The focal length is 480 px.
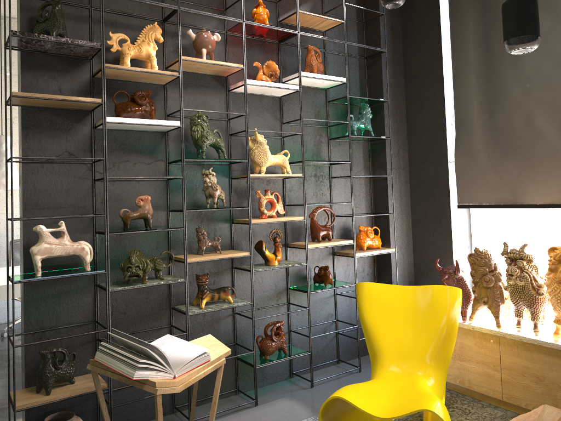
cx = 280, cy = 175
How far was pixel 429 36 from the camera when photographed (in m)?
4.37

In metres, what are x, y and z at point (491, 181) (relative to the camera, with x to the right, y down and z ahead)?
(1.69, 0.05, 3.88)

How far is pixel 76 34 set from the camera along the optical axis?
311cm

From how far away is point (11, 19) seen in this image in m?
2.96

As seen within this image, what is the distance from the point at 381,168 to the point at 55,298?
287 cm

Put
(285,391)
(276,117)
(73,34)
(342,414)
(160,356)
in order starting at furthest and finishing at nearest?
(276,117)
(285,391)
(73,34)
(342,414)
(160,356)

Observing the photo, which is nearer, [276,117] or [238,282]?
[238,282]

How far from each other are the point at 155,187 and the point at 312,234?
132 centimetres

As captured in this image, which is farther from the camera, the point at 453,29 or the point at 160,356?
the point at 453,29

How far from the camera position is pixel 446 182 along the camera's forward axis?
4236mm

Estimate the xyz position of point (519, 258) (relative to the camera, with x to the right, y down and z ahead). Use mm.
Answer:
(1502, 523, 3051)

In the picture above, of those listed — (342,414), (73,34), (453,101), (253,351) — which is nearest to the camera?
(342,414)

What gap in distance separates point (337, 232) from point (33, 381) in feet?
8.25

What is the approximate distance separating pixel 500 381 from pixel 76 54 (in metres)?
3.46

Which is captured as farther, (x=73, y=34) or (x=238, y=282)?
(x=238, y=282)

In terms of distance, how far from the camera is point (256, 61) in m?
3.88

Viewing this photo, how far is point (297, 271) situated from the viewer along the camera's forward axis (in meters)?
3.99

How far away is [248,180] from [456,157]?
1.87 m

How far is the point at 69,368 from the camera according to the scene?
2.82 metres

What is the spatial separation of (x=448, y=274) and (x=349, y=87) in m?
1.91

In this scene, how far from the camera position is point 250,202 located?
346 centimetres

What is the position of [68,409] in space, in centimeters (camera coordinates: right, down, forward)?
(-129, 143, 295)

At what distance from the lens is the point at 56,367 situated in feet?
9.02
